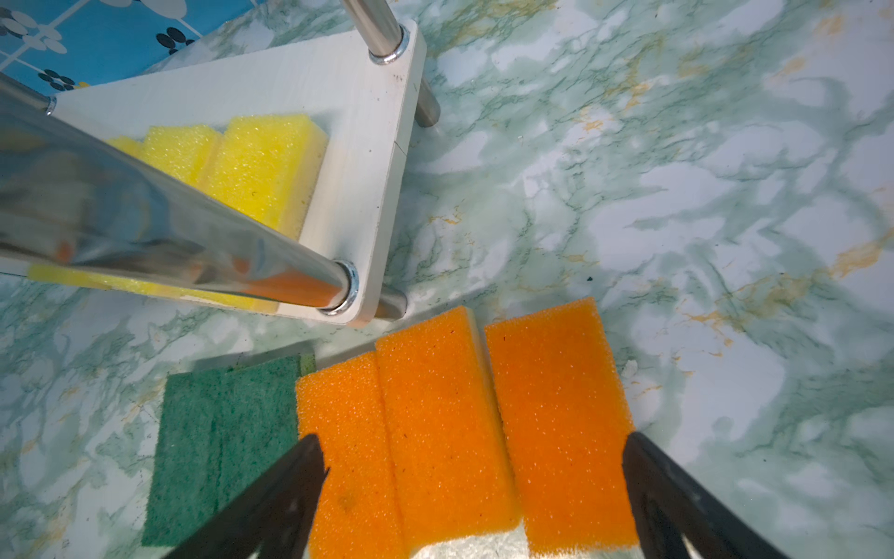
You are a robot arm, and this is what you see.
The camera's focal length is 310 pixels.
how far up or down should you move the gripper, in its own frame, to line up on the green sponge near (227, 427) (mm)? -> The gripper's vertical error to the green sponge near (227, 427), expressed in its own frame, is 117 mm down.
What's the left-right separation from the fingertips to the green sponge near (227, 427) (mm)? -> The left/right displacement of the green sponge near (227, 427) relative to the tool tip is 182 mm to the left.
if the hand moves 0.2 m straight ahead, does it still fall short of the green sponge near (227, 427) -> no
